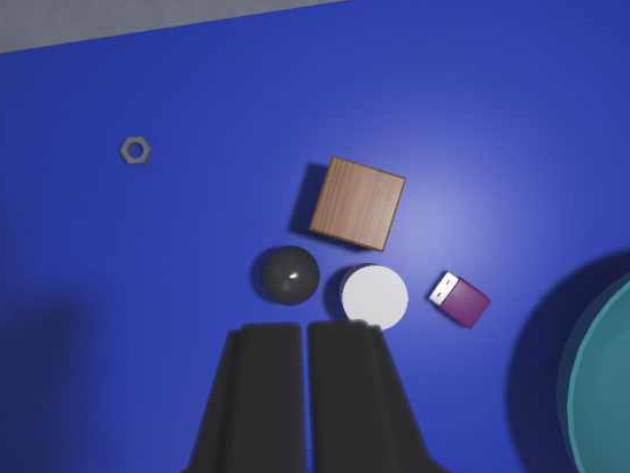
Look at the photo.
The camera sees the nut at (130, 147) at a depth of 371 millimeters.
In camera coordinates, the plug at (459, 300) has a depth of 363 millimeters.
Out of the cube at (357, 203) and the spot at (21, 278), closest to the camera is the cube at (357, 203).
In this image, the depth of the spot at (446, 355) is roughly 375 millimeters.
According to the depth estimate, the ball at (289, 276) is 333 millimeters from the camera.
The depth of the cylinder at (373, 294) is 335 millimeters.
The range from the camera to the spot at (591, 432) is 360 millimeters.
